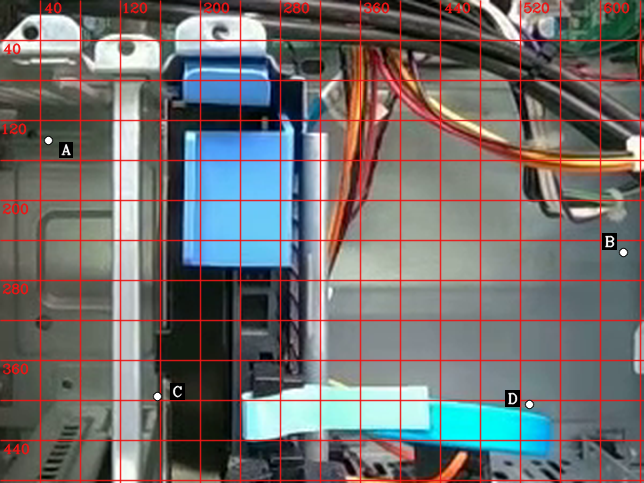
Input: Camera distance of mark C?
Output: 17.0 cm
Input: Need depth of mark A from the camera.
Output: 30.3 cm
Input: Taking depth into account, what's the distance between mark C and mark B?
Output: 22.9 cm
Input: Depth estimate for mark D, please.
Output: 34.1 cm
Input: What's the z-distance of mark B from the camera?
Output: 34.2 cm
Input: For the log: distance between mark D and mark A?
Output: 20.8 cm
